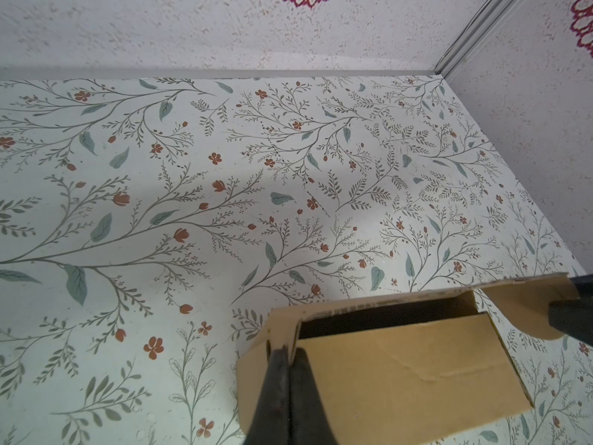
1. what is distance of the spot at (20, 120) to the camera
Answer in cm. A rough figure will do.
27
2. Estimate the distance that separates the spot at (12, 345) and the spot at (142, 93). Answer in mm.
287
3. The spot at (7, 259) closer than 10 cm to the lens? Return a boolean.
false
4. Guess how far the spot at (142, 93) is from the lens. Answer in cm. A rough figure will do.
33
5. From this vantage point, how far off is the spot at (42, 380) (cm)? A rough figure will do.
20
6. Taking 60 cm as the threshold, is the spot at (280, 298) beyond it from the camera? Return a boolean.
false
